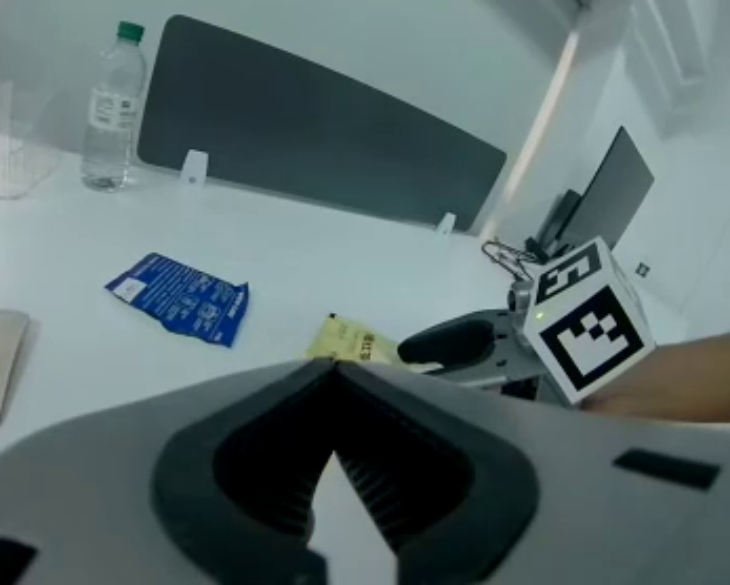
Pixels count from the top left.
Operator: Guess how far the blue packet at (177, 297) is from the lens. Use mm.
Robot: about 259 mm
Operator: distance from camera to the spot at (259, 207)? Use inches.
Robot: about 19.4 in
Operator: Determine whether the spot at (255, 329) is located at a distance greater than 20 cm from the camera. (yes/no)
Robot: yes
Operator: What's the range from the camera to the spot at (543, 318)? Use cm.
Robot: about 19.0 cm
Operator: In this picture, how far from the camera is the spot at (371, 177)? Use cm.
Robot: about 60.4 cm
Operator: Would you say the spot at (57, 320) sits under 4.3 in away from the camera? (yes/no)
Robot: no
